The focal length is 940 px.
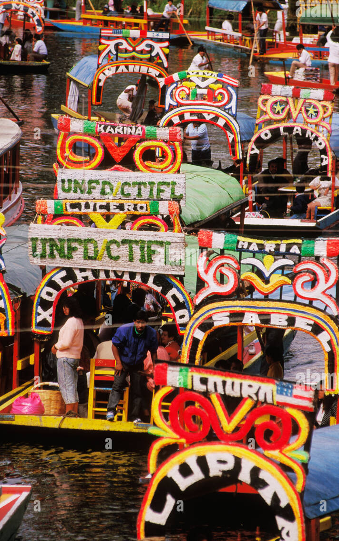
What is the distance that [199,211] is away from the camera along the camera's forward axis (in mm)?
18054

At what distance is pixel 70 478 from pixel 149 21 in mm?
36329

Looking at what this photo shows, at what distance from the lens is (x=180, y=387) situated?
7.81 meters

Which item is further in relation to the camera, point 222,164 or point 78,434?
point 222,164

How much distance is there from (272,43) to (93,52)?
831cm

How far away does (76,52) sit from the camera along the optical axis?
41.8 metres

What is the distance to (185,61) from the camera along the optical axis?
40.3m

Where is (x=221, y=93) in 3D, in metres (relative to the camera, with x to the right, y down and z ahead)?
(1.16, -3.92, 20.81)

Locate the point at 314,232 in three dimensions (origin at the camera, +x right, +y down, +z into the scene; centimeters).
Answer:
(321, -83, 2068)

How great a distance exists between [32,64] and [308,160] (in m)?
13.7

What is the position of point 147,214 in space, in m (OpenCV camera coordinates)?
(-0.31, -0.80, 13.25)

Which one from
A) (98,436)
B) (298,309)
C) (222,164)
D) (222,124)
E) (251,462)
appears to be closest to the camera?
(251,462)

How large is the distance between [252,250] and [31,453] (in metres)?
4.10

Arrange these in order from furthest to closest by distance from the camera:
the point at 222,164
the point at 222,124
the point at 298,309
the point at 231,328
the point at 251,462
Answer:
the point at 222,164
the point at 222,124
the point at 231,328
the point at 298,309
the point at 251,462

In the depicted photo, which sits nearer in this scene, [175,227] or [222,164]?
[175,227]

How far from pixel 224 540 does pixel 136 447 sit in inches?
89.3

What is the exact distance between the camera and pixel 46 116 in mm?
30902

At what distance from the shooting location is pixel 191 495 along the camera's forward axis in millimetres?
7924

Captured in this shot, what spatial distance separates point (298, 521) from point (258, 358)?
6.39 metres

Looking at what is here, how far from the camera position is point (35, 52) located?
124 feet

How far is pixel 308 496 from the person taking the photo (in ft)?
26.1

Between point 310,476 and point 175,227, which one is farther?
point 175,227

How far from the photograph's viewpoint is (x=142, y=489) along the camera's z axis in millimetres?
11859
